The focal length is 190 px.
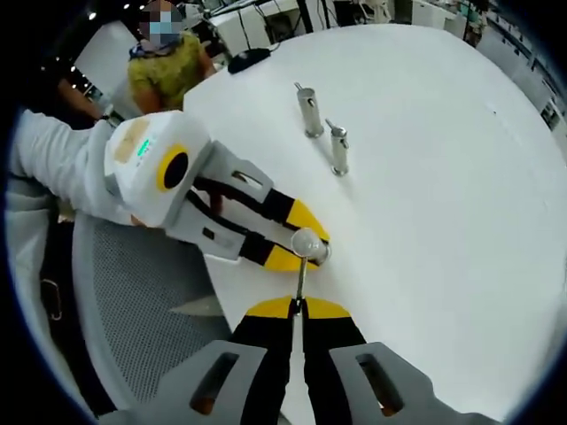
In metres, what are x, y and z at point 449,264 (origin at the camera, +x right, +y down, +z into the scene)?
(0.163, 0.050, 0.138)

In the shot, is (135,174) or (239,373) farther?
(135,174)

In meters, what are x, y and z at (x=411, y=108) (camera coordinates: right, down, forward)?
(0.174, -0.157, 0.200)

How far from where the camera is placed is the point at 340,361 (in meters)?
0.047

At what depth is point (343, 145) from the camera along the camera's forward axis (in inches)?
5.68

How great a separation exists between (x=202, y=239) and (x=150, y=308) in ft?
0.464

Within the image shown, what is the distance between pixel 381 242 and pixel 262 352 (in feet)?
0.497

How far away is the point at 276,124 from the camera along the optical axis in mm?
240

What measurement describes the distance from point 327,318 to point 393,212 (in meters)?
0.136

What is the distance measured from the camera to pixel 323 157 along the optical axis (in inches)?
8.15

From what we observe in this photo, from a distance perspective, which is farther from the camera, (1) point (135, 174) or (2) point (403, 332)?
(2) point (403, 332)

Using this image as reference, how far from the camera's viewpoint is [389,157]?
0.188m

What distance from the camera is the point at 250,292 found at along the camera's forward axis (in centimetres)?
18.2

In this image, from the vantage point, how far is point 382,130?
0.656 ft

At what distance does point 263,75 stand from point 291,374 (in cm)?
47.4

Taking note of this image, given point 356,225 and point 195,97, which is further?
point 195,97

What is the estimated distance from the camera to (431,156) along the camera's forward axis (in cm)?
17.5
